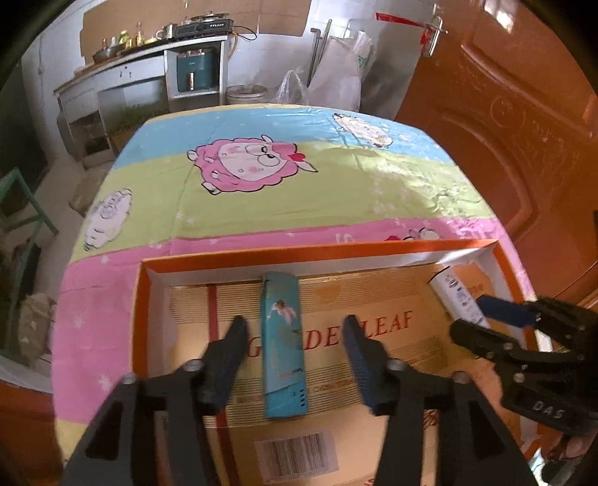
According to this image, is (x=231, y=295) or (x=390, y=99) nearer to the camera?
(x=231, y=295)

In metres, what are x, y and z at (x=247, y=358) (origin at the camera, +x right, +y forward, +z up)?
(-0.027, 0.116, -0.053)

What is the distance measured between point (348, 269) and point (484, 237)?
0.719 feet

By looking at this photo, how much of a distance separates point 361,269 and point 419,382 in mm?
98

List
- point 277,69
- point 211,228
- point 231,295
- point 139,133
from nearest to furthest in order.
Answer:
point 231,295, point 211,228, point 139,133, point 277,69

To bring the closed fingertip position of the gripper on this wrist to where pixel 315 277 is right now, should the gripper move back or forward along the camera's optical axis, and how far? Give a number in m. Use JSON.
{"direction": "forward", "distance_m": 0.019}

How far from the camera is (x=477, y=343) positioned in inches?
4.06

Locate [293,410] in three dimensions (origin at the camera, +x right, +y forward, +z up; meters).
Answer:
(-0.002, 0.093, -0.071)

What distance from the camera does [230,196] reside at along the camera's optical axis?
0.606ft

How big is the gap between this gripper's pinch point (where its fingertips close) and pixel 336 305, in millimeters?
28

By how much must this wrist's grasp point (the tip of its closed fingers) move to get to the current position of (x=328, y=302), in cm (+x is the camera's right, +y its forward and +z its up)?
(2.0, 1.2, 0.9)

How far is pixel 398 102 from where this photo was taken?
37.17 inches

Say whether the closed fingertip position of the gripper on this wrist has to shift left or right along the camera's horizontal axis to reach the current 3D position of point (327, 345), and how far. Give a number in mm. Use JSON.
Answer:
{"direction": "right", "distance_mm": 18}

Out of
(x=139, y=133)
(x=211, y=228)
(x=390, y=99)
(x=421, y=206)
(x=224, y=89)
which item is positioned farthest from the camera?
(x=224, y=89)

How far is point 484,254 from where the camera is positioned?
0.577 ft

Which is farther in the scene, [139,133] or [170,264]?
[139,133]

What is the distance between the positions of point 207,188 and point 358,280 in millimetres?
149

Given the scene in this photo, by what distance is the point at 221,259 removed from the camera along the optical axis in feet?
0.390

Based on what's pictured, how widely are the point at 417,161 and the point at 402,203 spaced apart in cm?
13.1

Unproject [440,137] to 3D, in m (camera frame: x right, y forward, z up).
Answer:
(0.466, 0.557, 0.402)

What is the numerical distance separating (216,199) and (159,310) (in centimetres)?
10.5

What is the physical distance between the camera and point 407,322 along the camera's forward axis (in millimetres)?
141

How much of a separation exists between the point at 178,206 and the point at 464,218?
0.316m

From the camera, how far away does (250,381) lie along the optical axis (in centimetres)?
10.8

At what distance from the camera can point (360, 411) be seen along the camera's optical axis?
0.105m

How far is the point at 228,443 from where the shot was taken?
0.279 feet

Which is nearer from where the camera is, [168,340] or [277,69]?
[168,340]
